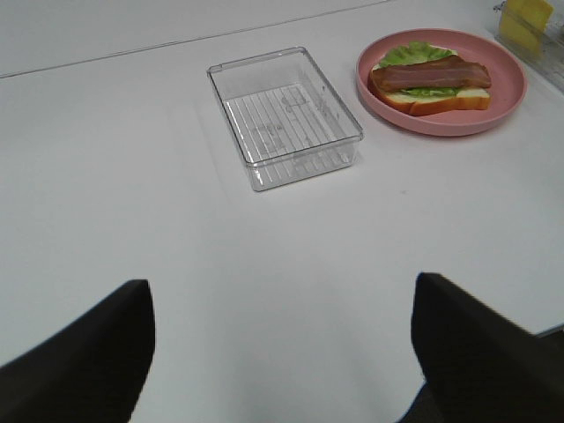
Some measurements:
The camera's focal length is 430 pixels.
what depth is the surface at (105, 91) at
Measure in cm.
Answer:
About 60.7 centimetres.
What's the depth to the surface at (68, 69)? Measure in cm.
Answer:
About 64.5 centimetres.
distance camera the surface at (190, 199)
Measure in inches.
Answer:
About 18.6 inches.
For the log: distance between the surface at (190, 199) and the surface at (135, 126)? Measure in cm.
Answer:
About 15.2 centimetres.
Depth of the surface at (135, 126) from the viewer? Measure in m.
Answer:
About 0.555 metres.
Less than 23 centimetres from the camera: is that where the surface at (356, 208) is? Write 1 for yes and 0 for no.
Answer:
0
